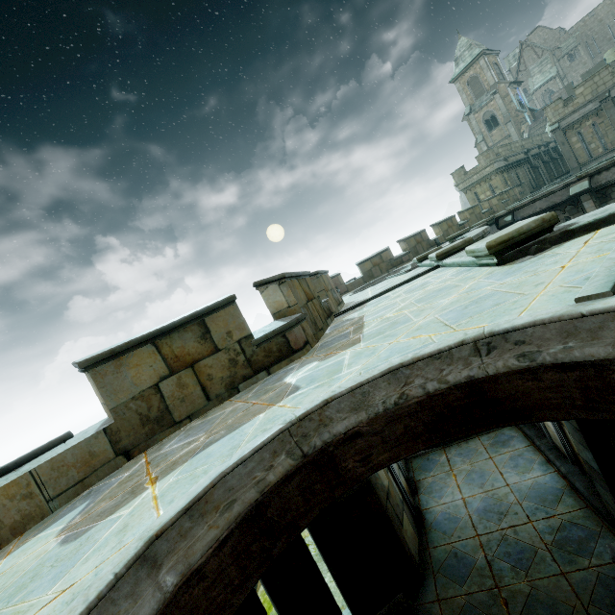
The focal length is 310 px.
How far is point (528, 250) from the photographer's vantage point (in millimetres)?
4066

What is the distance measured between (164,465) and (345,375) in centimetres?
199

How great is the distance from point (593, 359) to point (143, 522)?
9.52ft

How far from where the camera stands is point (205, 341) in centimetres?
473

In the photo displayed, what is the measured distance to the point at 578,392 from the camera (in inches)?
72.6

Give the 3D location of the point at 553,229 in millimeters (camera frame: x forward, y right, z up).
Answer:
(4102, 3275, 1045)

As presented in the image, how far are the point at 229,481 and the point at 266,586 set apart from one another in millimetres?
3794

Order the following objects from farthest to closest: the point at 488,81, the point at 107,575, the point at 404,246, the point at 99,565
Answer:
1. the point at 488,81
2. the point at 404,246
3. the point at 99,565
4. the point at 107,575

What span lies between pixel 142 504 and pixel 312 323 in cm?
421

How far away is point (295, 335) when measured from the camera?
5176 millimetres

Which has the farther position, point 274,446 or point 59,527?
point 59,527

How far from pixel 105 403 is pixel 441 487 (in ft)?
23.5

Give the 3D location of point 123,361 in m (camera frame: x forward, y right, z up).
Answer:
(4.21, -2.52, -0.74)

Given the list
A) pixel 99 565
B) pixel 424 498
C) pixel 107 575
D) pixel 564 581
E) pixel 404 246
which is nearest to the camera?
pixel 107 575

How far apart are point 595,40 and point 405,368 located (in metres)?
93.7

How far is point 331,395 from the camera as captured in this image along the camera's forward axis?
243 centimetres

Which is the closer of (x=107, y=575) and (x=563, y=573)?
(x=107, y=575)

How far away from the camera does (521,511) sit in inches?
224

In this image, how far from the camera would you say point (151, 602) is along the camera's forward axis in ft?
4.83

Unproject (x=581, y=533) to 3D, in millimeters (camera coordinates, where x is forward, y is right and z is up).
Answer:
(4875, 4349, -3588)

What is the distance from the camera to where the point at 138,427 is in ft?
13.6

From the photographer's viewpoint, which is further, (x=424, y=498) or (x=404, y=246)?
(x=404, y=246)

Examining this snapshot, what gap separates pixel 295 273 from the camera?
21.2ft
